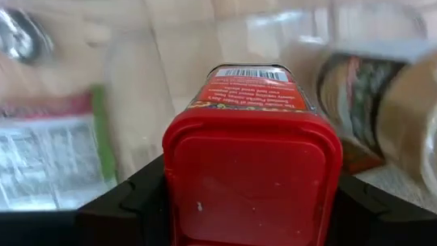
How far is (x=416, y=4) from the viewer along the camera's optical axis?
17.4 cm

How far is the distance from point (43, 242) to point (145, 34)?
16.9 centimetres

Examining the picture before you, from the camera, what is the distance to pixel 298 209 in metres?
0.07

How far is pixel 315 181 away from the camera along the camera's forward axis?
0.07 m

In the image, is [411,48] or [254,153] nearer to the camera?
[254,153]

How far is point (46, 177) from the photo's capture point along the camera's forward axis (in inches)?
6.93

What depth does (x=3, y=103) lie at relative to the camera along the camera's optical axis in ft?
0.66

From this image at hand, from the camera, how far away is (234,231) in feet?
0.25

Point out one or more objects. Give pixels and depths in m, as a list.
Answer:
- red-lidded rectangular spice tin [253, 143]: 0.066 m
- label [375, 97]: 0.109 m

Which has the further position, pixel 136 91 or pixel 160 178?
pixel 136 91

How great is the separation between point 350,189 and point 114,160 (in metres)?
0.18

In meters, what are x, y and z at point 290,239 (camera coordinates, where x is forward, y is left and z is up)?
(0.076, -0.021, -0.033)

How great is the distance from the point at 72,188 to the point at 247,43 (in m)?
0.16

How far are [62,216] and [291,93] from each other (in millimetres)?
74

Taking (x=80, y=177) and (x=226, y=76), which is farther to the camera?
(x=80, y=177)

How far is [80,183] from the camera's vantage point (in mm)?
182

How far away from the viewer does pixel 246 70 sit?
11.8 centimetres

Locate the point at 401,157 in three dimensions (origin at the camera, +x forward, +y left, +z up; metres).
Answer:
(0.094, -0.065, -0.012)
